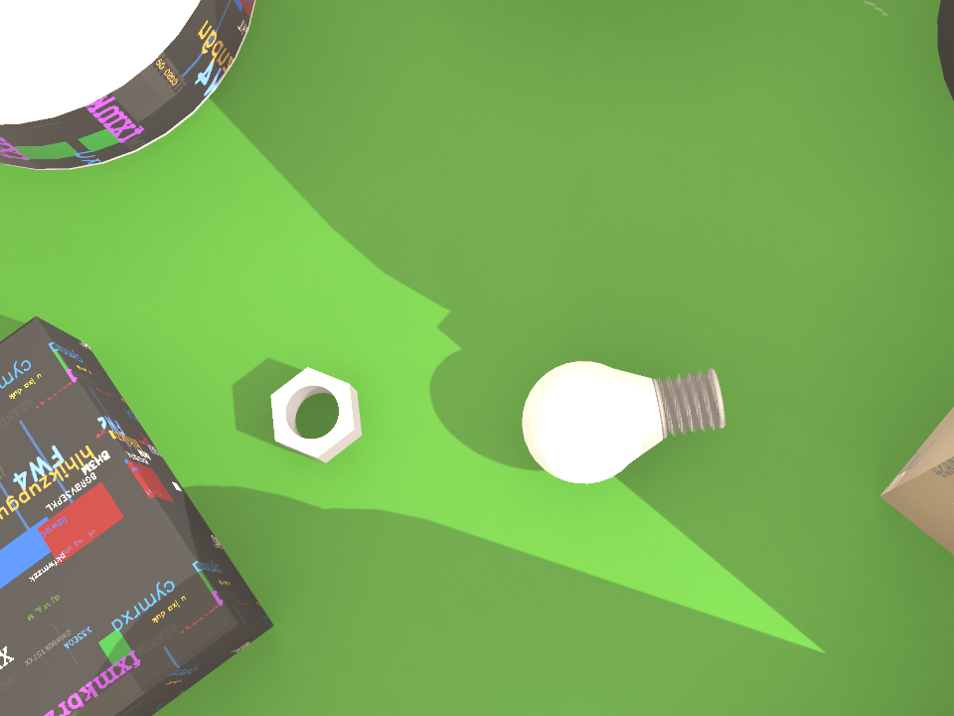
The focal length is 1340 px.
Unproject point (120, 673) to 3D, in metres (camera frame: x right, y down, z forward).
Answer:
(-0.064, 0.057, 0.240)

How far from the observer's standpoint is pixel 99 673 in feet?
0.790

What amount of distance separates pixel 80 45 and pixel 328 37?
5.6 centimetres

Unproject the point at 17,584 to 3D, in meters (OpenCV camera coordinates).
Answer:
(-0.084, 0.042, 0.246)

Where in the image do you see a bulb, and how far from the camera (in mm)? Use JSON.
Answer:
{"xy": [611, 417], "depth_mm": 246}

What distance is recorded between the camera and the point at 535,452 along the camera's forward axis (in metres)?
0.252

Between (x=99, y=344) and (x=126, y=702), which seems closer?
(x=126, y=702)

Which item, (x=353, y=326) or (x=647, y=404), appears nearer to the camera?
(x=647, y=404)

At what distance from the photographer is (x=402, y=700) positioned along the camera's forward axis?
0.856 feet

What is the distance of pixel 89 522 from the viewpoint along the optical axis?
0.247 metres

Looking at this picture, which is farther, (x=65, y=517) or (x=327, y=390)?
(x=327, y=390)

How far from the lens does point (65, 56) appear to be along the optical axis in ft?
0.846

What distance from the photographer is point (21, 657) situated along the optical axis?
24.3 cm

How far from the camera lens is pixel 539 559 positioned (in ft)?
0.865

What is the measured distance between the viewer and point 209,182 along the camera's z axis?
287 millimetres

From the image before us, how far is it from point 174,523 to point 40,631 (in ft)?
0.101

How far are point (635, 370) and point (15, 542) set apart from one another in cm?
12.4

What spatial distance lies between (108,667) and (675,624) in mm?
106
